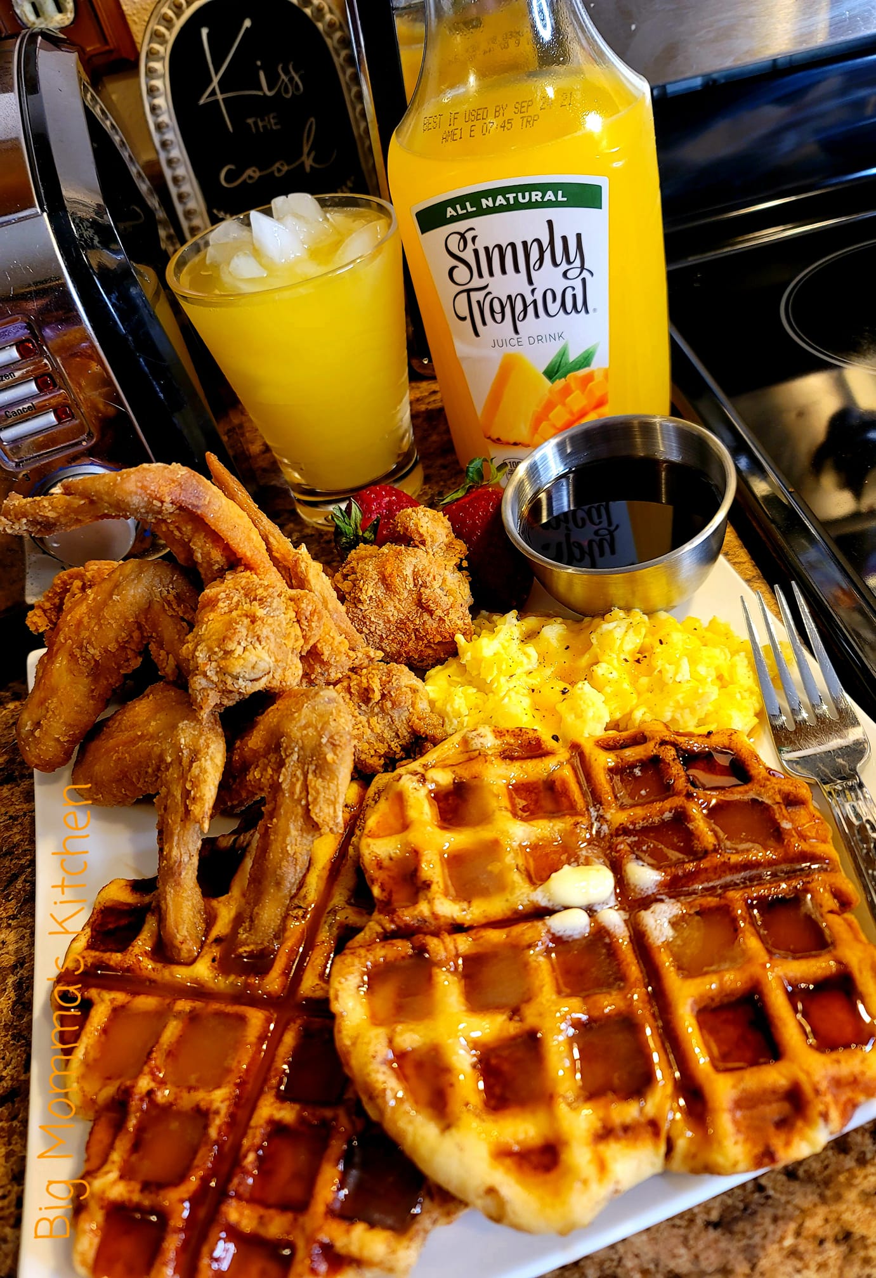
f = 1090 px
1. Need depth of the glass of orange juice near (x=311, y=339) from the camera. Report lengths in millimetres. Roughly is fine.
370
2. Depth comparison between the stainless steel sauce cup near (x=621, y=445) and the golden waffle near (x=473, y=831): which is farther?
stainless steel sauce cup
3. By what amount is the red strawberry near (x=488, y=538) deeper than the breaded fried chicken piece near (x=178, y=789) (millimetres)? Roughly is fine.
69
4. Along the viewing direction, how far away is the scrambled egg near (x=597, y=675) (millimetres)? Roughly is fine.
321
5. Depth of the point at (x=124, y=502) from the viewer (millimetres)? Roughly is fine.
297
6. How long would a straight line from the red strawberry near (x=488, y=538) to the glass of orange juice near (x=311, y=339) be (millimetres)? Roughly is fine.
92
7. Which is further into the scene, the point at (x=298, y=87) or the point at (x=516, y=664)?
point at (x=298, y=87)
